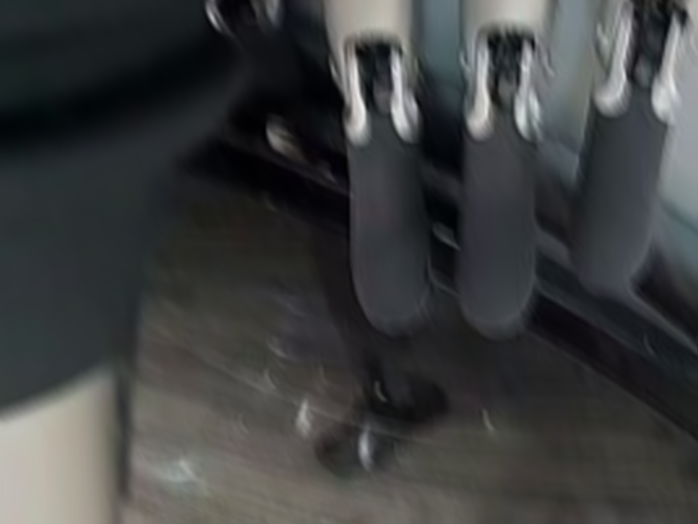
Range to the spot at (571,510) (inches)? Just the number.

10.4

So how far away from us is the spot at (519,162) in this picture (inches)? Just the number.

5.2

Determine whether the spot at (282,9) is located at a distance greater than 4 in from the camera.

yep

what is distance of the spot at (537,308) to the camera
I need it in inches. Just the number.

7.2

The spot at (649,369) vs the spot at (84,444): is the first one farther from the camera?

yep

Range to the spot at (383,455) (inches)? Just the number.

11.4

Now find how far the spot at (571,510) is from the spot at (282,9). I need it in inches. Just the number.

7.3

